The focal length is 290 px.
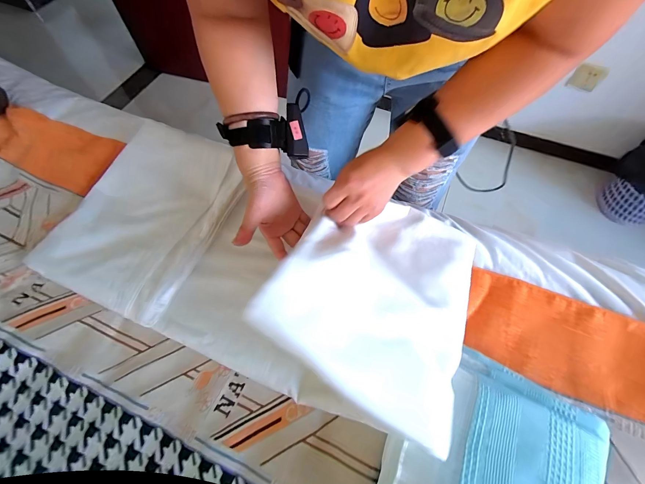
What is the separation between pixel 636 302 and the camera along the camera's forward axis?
0.415 metres

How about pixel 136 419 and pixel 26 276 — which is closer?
pixel 136 419

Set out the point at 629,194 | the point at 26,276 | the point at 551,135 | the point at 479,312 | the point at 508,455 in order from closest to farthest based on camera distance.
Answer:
the point at 508,455 < the point at 479,312 < the point at 26,276 < the point at 629,194 < the point at 551,135

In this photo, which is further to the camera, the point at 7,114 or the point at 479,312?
the point at 7,114

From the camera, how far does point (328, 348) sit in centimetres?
25.7

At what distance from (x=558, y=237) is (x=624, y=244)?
0.797 feet

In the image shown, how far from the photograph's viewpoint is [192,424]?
35.4 centimetres

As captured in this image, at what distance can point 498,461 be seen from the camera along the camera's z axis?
29.2cm

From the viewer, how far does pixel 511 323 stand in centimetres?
40.0

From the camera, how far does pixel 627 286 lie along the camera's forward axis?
42.8 centimetres

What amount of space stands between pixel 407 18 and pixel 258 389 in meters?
0.423

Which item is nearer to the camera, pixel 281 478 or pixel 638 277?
pixel 281 478

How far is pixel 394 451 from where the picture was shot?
0.310m

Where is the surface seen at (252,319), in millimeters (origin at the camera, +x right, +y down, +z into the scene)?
(-60, 66, 246)

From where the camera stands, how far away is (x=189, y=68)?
5.200 feet

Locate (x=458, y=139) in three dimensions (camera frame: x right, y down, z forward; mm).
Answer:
(156, -117, 333)

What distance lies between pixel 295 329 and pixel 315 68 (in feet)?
1.443

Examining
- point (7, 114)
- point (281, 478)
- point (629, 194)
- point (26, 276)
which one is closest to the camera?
point (281, 478)

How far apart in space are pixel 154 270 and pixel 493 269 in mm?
500

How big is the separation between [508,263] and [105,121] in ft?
2.754

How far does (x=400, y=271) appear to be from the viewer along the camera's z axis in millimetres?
356

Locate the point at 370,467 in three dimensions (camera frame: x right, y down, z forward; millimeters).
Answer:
(54, 254, 327)

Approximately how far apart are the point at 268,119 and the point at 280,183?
0.272 feet
